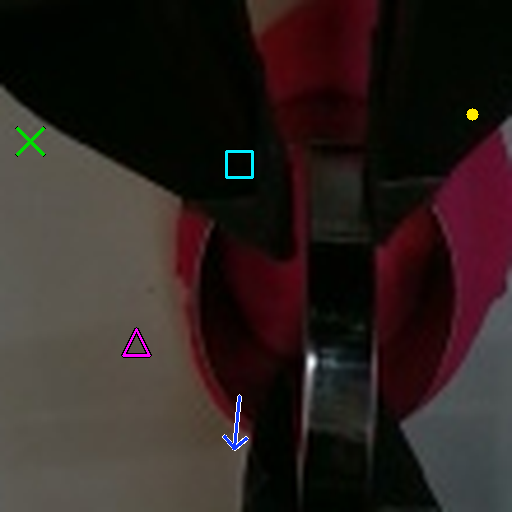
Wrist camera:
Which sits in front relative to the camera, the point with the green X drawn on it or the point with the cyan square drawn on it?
the point with the cyan square drawn on it

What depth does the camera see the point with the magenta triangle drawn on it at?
7.3 inches

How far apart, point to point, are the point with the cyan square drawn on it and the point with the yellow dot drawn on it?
1.4 inches

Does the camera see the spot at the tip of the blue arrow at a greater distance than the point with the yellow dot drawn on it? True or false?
true

